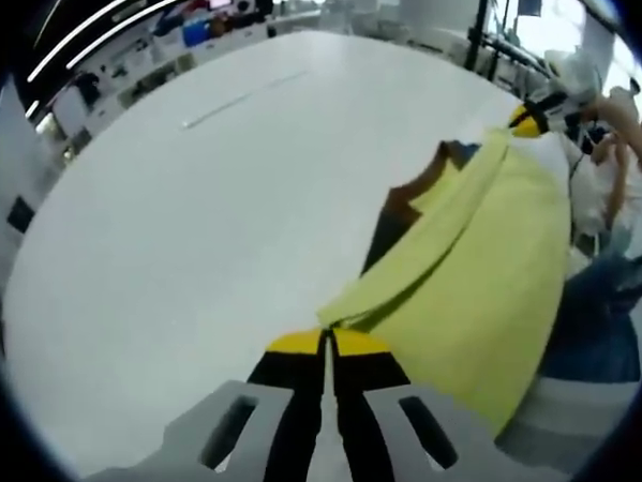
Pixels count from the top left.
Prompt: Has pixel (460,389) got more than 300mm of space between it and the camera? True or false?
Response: false

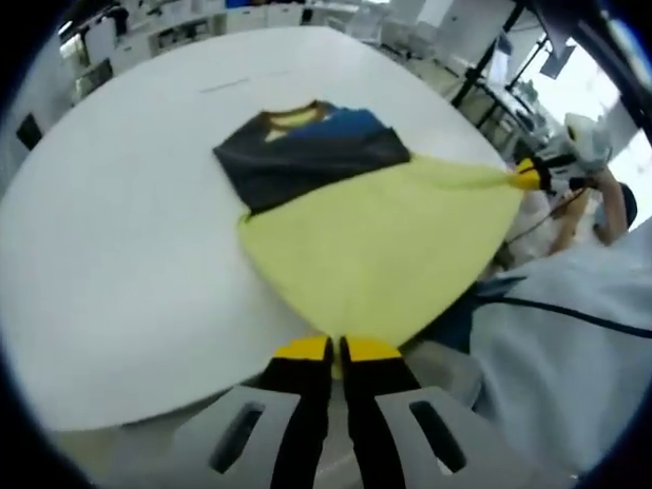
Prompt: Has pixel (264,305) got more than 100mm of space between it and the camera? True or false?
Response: true

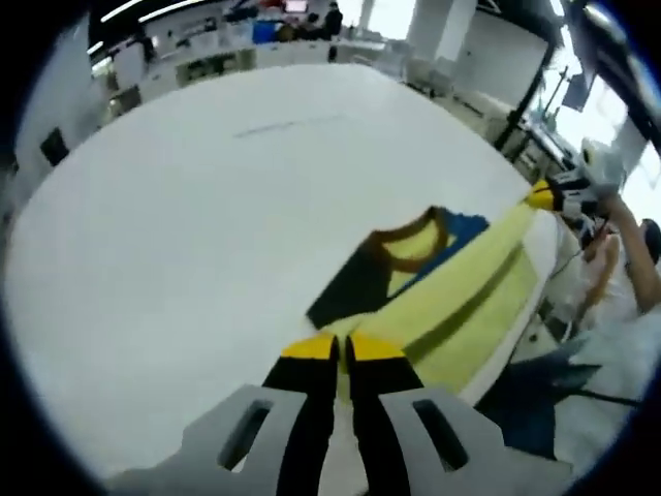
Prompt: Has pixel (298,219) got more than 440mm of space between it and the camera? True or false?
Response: false

